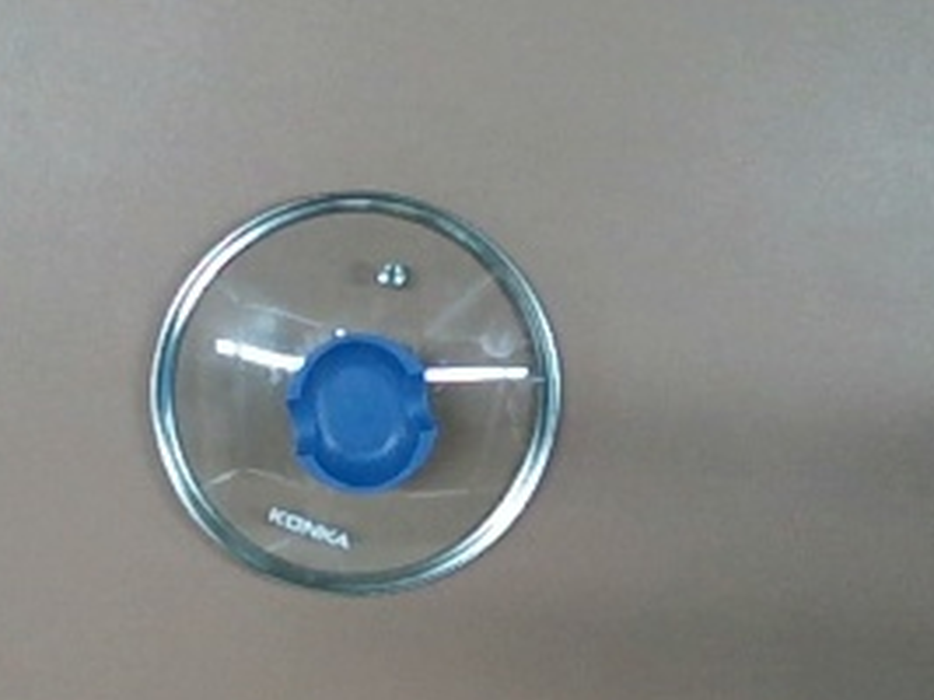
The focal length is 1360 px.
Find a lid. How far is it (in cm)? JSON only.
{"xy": [351, 358], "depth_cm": 52.6}
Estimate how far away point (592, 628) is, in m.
0.600
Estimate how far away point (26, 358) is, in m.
0.575
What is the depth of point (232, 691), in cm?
60.2
